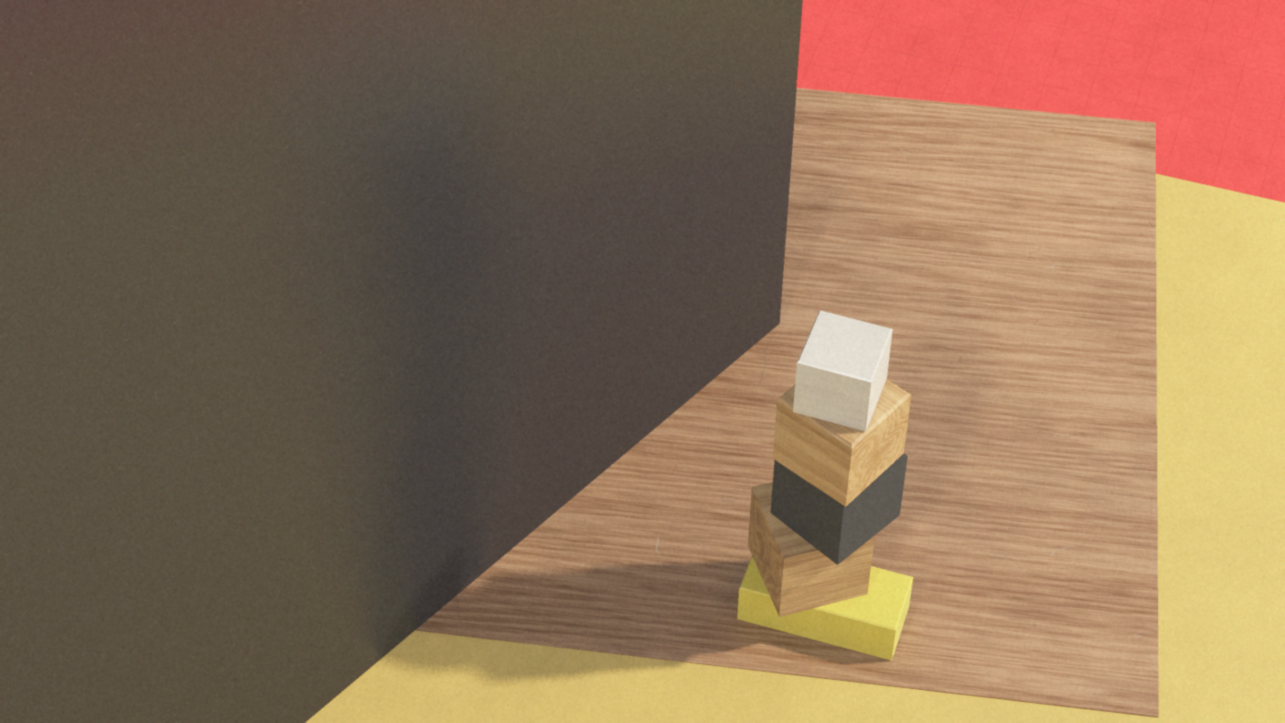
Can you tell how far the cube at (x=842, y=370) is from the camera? 80 cm
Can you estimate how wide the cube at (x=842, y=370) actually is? 3 cm
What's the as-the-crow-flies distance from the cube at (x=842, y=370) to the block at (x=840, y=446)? 3 cm
